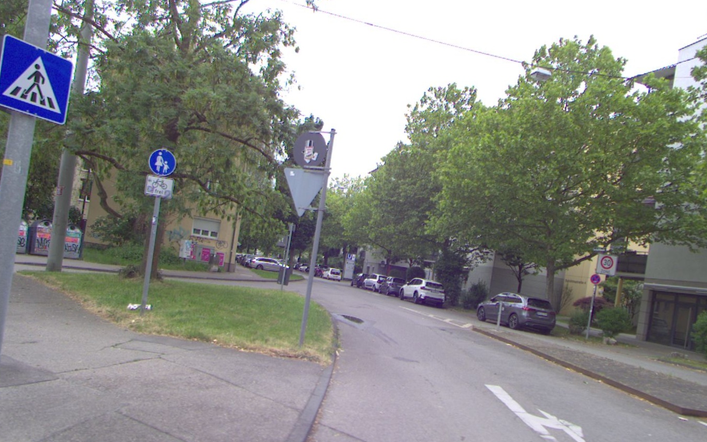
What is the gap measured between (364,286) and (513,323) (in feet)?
82.9

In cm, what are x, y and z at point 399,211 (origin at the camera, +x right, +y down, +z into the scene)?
(319, -60, 3590)

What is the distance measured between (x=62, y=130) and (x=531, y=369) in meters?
9.35

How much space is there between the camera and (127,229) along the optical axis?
30.9 meters

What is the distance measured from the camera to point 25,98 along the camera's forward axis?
4.78 meters

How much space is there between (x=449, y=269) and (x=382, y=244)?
549 inches

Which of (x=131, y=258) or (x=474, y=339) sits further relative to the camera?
(x=131, y=258)

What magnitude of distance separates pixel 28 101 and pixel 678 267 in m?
27.9

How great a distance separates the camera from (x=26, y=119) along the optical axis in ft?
15.8

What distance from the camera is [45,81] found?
16.1 ft

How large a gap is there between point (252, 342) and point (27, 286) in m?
7.38

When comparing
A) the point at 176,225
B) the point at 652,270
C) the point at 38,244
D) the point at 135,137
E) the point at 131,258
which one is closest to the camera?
the point at 135,137

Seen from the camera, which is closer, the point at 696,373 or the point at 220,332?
the point at 220,332

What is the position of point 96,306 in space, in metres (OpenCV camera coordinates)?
(-4.90, 1.57, 9.77)

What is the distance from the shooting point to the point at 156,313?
9301 millimetres

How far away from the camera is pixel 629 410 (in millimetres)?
7393

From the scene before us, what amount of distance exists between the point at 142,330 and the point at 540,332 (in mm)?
18496

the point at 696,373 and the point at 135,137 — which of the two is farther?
the point at 696,373

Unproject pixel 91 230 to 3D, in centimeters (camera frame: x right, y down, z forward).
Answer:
(-1717, 66, 3409)

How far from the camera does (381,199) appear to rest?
123ft

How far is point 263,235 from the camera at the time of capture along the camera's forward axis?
19.4 metres

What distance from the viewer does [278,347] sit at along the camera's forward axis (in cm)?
793

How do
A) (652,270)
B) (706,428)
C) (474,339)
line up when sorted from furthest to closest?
(652,270)
(474,339)
(706,428)
